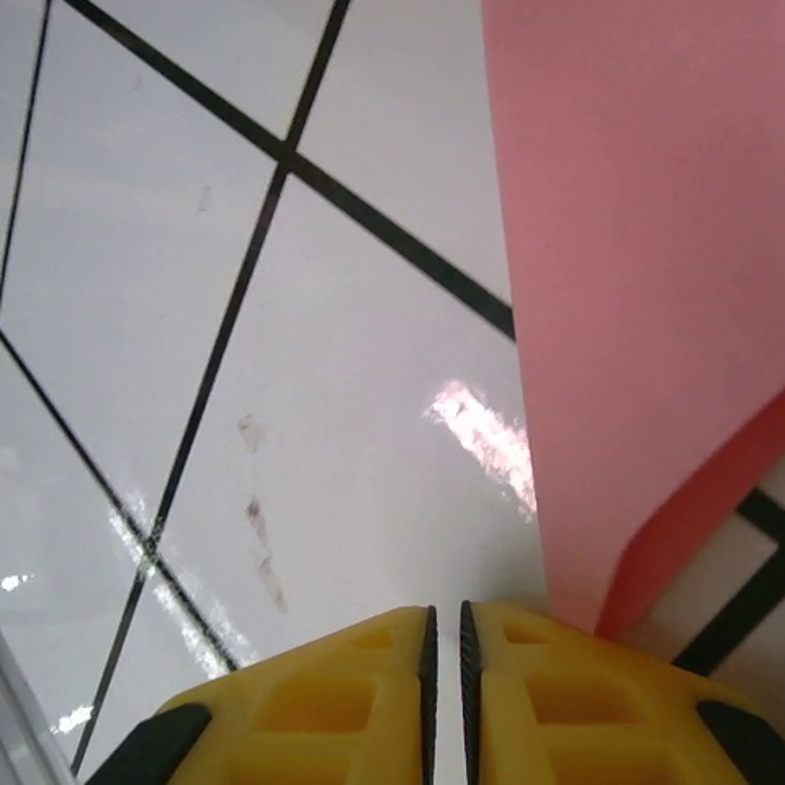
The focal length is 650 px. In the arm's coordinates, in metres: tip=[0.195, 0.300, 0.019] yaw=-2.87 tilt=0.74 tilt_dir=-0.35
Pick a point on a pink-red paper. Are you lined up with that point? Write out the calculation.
Pink-red paper: at (728, 172)
Where the gripper would land if lowered straight down: (479, 620)
Offset right in the image ≈ 0.037 m
Offset up in the image ≈ 0.060 m
Image right, in the arm's axes = (cos(yaw), sin(yaw)) = (cos(-2.87), sin(-2.87)) = (-0.963, -0.268)
Image up, in the arm's axes = (-sin(yaw), cos(yaw)) = (0.268, -0.963)
Move = offset right · image right + offset up · image up = 0.037 · (-0.963, -0.268) + 0.060 · (0.268, -0.963) = (-0.020, -0.068) m
New position = tip + move = (0.195, 0.300) + (-0.020, -0.068) = (0.175, 0.232) m
Length of the move = √((-0.020)² + (-0.068)²) = 0.071 m
Lined up (within 0.02 m)? 0.071 ≥ 0.02, so no
